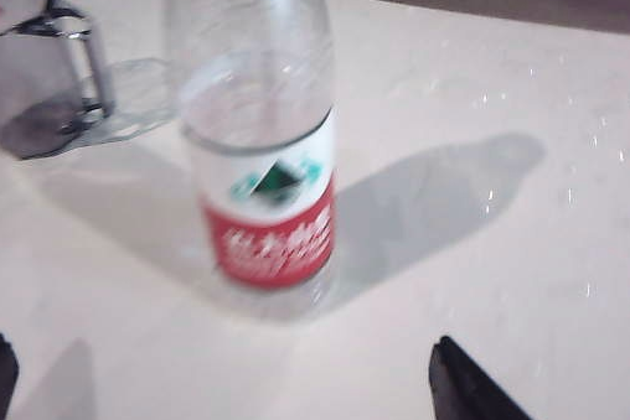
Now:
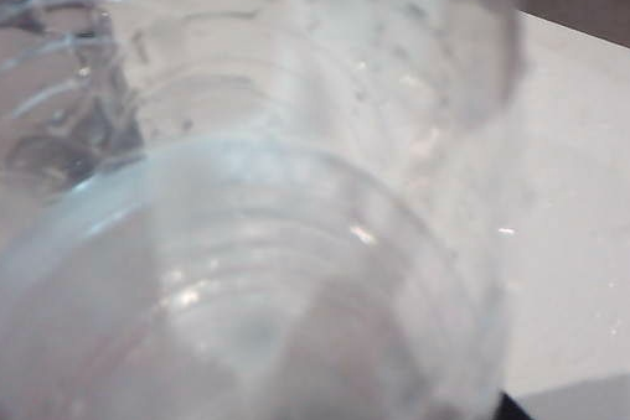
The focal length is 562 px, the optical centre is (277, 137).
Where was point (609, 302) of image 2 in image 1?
[389, 124]
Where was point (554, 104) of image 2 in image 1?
[346, 38]
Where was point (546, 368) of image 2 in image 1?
[367, 158]
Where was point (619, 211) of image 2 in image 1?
[387, 84]
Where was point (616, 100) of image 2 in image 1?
[377, 30]
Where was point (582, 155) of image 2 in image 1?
[365, 62]
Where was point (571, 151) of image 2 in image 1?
[359, 61]
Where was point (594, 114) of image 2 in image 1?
[367, 40]
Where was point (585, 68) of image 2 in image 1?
[358, 16]
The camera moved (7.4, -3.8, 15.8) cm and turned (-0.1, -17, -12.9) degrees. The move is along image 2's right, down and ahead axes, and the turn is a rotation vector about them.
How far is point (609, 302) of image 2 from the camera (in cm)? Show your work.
Match in image 1: (389, 124)
Lens distortion: small
With the camera's turn undone = (389, 124) rotated by (0.1, 17, 12.9) degrees = (578, 170)
Shift in y = 170 - 302 = -132 px
Pixels from centre = 170 - 137 = 33 px
Depth = (focal length × move down - pixels from centre × move ahead) / shift = (562 × (-3.8) - 33 × 15.8) / (-132) = (-2135.6 - 521.4) / (-132) = -2657 / (-132) = 20.1 cm
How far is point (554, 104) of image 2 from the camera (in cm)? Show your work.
Match in image 1: (346, 38)
Lens distortion: small
With the camera's turn undone = (346, 38) rotated by (0.1, 17, 12.9) degrees = (549, 67)
Shift in y = 67 - 104 = -37 px
Pixels from centre = 67 - 137 = -70 px
Depth = (focal length × move down - pixels from centre × move ahead) / shift = (562 × (-3.8) - (-70) × 15.8) / (-37) = (-2135.6 - (-1106)) / (-37) = -1029.6 / (-37) = 27.8 cm
